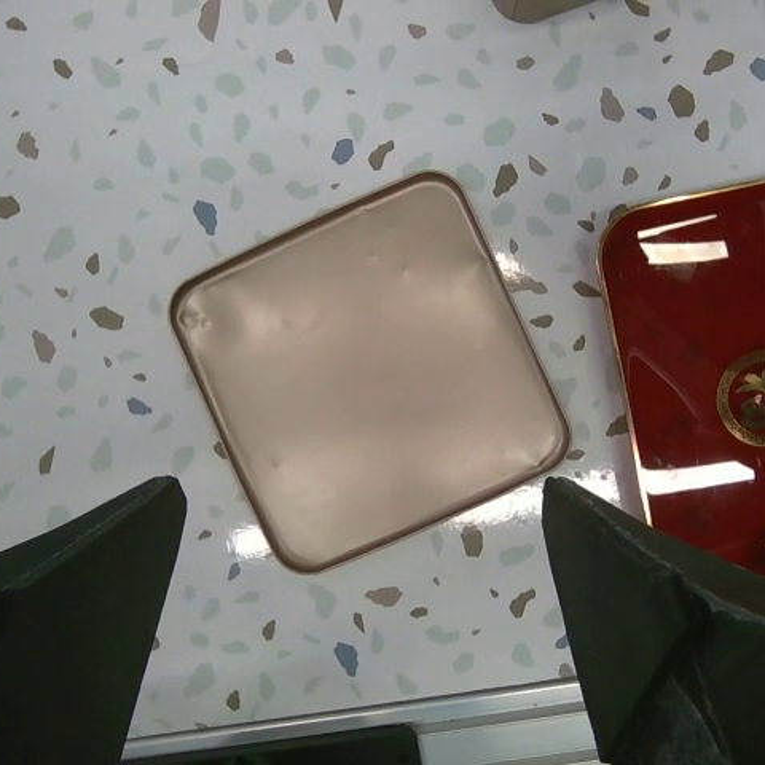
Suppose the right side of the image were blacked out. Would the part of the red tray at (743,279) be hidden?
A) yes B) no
A

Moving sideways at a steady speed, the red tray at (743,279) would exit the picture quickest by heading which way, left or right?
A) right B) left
A

